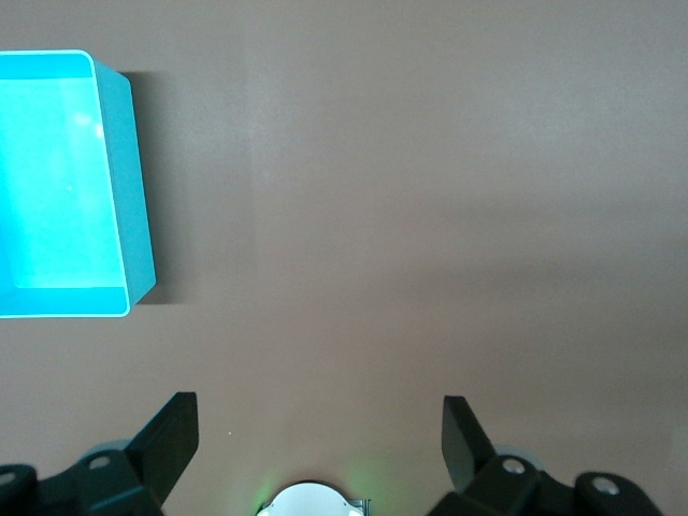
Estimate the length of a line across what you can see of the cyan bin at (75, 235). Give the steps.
Real size ≈ 32.5 cm
Edge pixels: (77, 51), (77, 316)
Apparent size = 316 − 51 = 265 px
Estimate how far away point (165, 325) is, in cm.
65.2
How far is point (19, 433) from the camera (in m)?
0.70
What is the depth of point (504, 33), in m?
0.55
